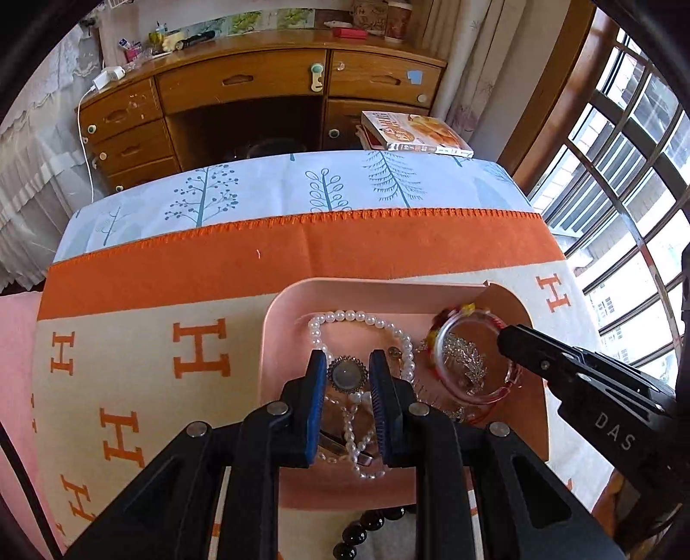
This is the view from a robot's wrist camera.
Comparing the book at pixel column 414, row 134 with the pink tray at pixel column 276, row 319, the nearer to the camera is the pink tray.
The z-distance from the camera to the tree-print sheet at pixel column 276, row 190 is 25 cm.
In this image, the depth of the round silver brooch at pixel column 347, row 374 is roughly 14 cm.
The wooden desk at pixel column 259, row 86 is at a depth of 55 cm.
The distance from the camera to the spot at column 227, row 332 is 18 cm.
Along the camera's viewing axis, the spot at column 485, row 314 is 18 cm out.
The difference in camera distance, the spot at column 418, row 167 minus the spot at column 445, row 343, is 12 cm.
